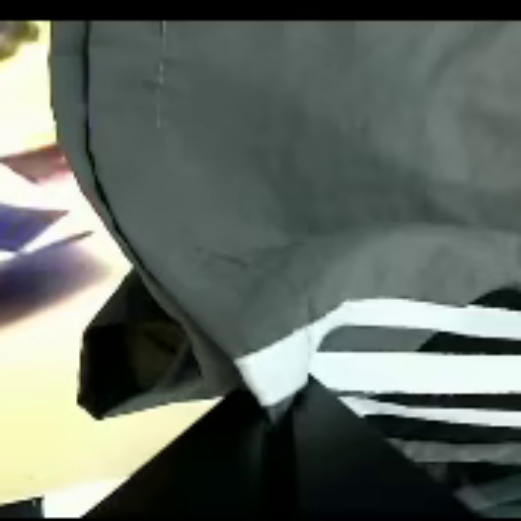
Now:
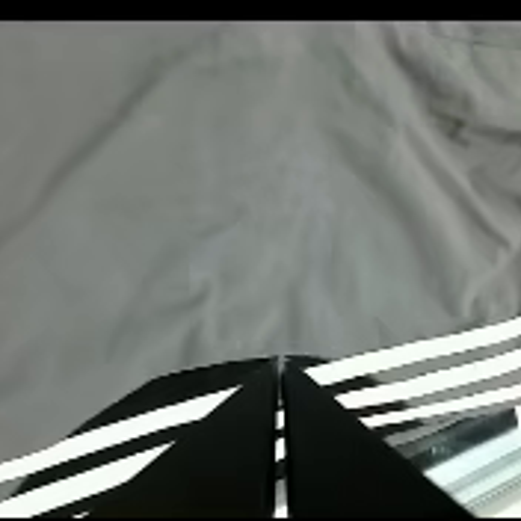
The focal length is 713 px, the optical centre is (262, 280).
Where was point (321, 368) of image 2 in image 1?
out of view
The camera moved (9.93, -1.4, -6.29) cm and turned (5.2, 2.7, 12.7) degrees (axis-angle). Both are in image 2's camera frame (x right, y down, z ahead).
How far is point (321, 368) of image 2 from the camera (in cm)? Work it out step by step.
In image 1: out of view, so can't triangulate
Depth ≈ 36.6 cm
